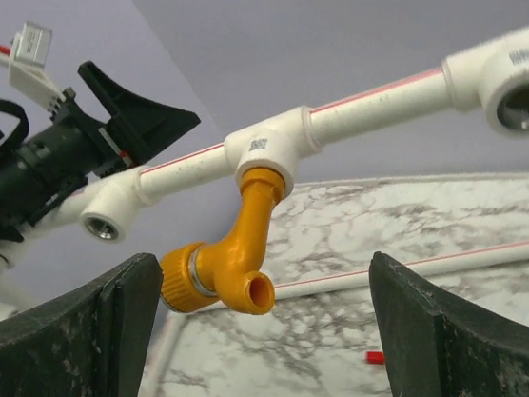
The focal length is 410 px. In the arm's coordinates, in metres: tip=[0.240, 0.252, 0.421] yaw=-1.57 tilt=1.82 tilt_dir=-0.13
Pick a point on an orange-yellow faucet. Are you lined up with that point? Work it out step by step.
Orange-yellow faucet: pixel (212, 273)
Where the gripper would land if lowered straight down: below the picture
Offset right in the picture ~ -0.048 m
Offset up in the picture ~ 0.048 m
Picture right, in the arm's axes = (cos(yaw), sin(yaw)) = (cos(-1.57), sin(-1.57)) = (0.001, -1.000)
Picture up, in the arm's axes = (-sin(yaw), cos(yaw)) = (1.000, 0.001)
Move = offset right * picture right + offset up * picture up = -0.048 * (0.001, -1.000) + 0.048 * (1.000, 0.001) = (0.048, 0.048) m
New position = tip + move = (0.240, 0.252) + (0.048, 0.048) = (0.288, 0.300) m
Distance to move = sqrt(0.048**2 + 0.048**2) = 0.068 m
Lined up (within 0.02 m)? 0.068 >= 0.02, so no
